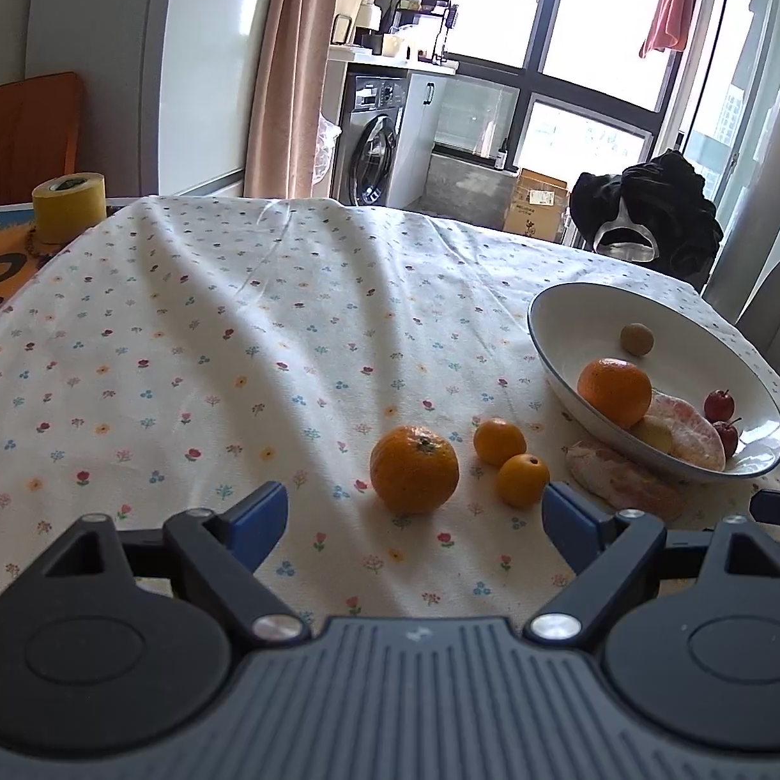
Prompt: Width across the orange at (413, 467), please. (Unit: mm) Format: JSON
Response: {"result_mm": 38}

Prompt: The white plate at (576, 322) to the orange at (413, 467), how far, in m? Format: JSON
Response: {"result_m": 0.210}

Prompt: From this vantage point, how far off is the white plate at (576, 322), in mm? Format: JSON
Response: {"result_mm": 346}

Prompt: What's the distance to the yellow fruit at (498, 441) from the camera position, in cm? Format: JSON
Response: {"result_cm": 23.5}

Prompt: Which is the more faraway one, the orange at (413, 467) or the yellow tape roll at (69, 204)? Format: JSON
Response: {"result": "yellow tape roll"}

